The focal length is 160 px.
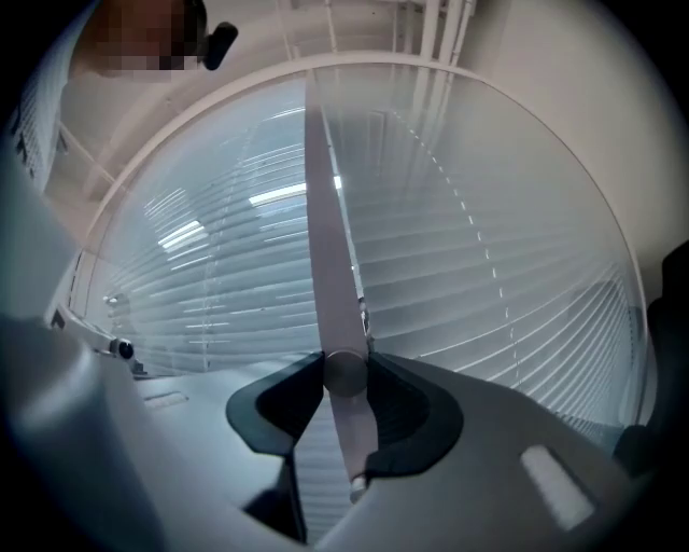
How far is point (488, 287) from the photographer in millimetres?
141

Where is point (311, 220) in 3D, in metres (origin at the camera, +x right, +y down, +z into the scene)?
(-0.027, -0.041, 0.126)

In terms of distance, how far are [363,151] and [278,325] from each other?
0.881ft

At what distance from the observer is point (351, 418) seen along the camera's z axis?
9.1cm

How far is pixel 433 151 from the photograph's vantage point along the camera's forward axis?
214mm

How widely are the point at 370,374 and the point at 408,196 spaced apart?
7.61 inches

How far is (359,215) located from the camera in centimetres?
18.1

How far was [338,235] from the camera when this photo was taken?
4.77 inches

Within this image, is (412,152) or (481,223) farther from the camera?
(412,152)

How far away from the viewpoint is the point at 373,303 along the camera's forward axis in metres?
0.15

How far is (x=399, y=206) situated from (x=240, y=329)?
22.8 centimetres

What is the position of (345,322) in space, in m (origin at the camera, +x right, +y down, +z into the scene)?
(0.000, 0.034, 0.106)

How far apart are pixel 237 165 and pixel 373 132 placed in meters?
0.27

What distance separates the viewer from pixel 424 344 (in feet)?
0.43

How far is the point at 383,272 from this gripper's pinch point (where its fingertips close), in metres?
0.09

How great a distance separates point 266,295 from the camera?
16.3 cm

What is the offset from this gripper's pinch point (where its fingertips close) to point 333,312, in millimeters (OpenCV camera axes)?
(-1, -26, 2)

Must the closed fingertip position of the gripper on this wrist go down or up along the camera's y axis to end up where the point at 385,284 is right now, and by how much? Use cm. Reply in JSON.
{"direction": "up", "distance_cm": 4.1}

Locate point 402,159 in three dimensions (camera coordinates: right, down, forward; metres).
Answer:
(0.085, -0.169, 0.210)

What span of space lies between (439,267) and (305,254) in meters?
0.14

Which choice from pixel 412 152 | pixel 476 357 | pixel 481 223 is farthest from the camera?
pixel 412 152

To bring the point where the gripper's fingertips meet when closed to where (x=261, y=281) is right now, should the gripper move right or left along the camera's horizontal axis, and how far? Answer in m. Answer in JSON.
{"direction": "left", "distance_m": 0.087}

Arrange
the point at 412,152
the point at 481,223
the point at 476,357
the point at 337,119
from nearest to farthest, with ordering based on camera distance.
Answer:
the point at 476,357 → the point at 481,223 → the point at 412,152 → the point at 337,119

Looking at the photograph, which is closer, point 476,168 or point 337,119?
point 476,168

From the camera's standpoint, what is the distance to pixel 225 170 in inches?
9.96

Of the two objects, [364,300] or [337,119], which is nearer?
[364,300]

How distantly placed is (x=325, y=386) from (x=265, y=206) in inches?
8.71
